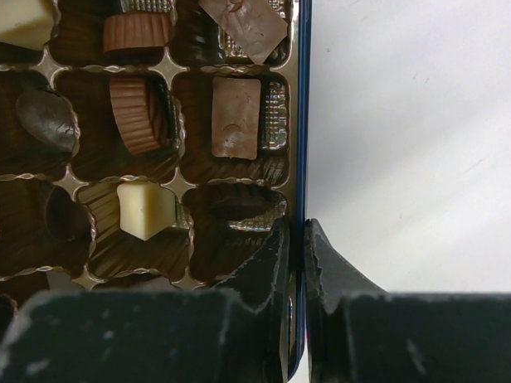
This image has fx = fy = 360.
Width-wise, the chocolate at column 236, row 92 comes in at 2.1 centimetres.
